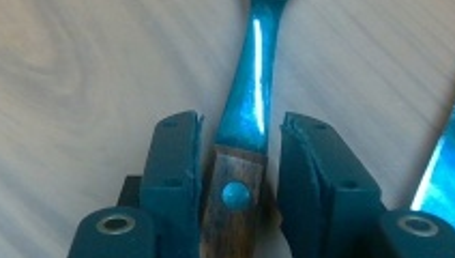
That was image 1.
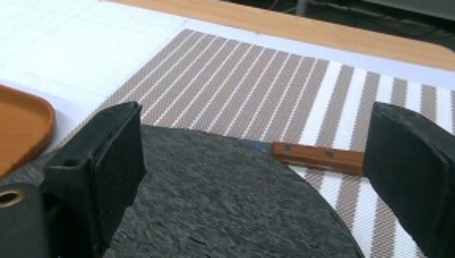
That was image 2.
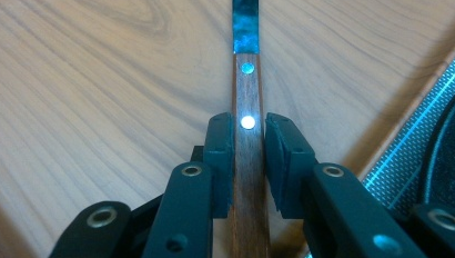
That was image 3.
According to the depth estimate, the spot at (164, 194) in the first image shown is 0.072 metres from the camera.
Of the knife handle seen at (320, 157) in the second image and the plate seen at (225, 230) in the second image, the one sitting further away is the knife handle.
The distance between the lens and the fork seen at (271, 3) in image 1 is 0.122 metres.
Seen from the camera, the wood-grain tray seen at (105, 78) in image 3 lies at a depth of 0.124 metres.
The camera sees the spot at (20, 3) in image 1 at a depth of 0.113 metres.
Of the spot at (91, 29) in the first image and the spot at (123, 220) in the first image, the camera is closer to the spot at (123, 220) in the first image.
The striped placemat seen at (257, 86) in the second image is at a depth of 0.288 metres.
